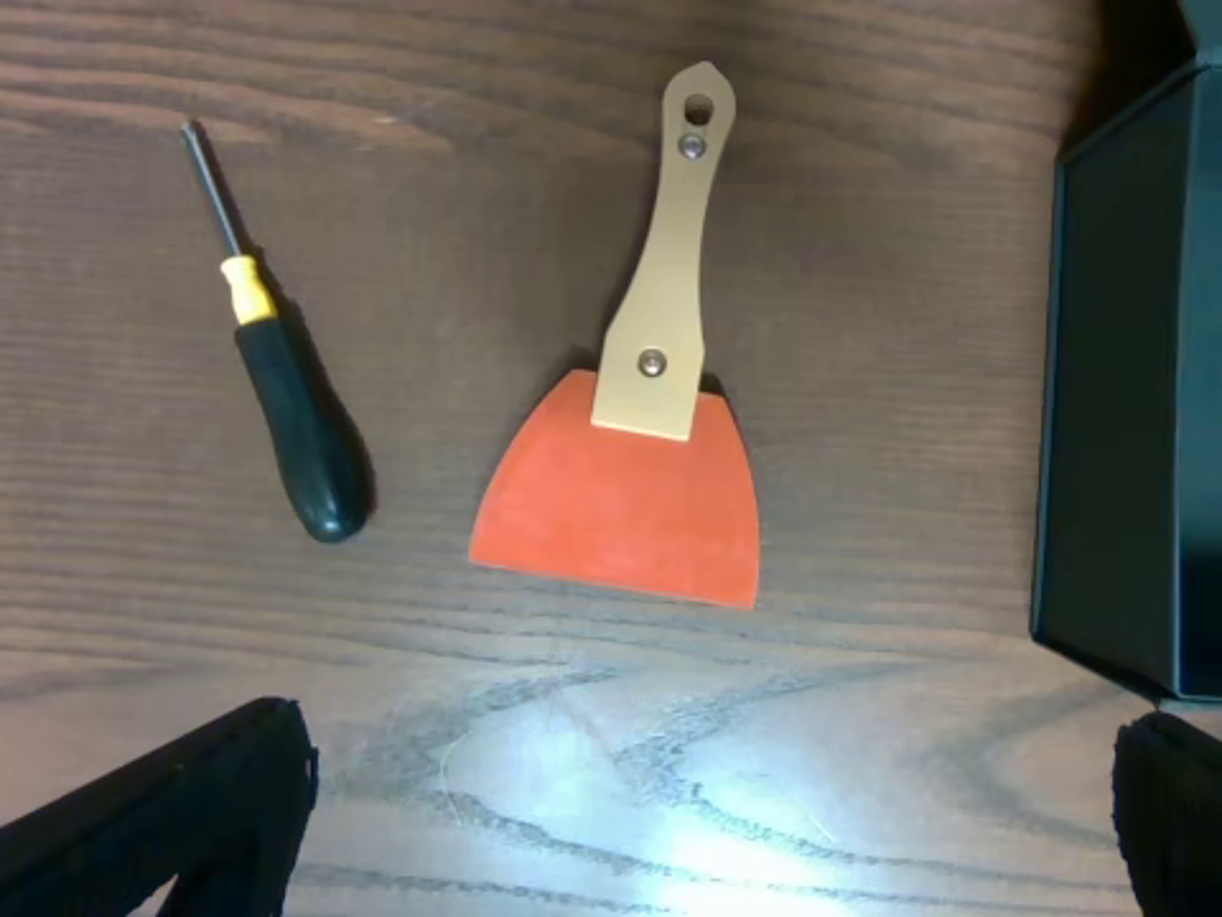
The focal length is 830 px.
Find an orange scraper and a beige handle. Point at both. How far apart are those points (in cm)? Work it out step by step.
Orange scraper: pixel (619, 508), depth ≈ 27.9 cm
Beige handle: pixel (653, 355), depth ≈ 27.9 cm
Gap in the image plane ≈ 5.3 cm
Depth gap = 27.9 - 27.9 = 0.0 cm
Straight-line distance = √(gap in the image plane² + depth gap²) = √(5.3² + 0.0²) = 5.3 cm
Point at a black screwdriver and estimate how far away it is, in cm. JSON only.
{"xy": [324, 472], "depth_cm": 26.5}
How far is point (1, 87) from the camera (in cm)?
27.4
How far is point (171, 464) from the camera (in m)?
0.279
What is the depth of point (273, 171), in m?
0.282
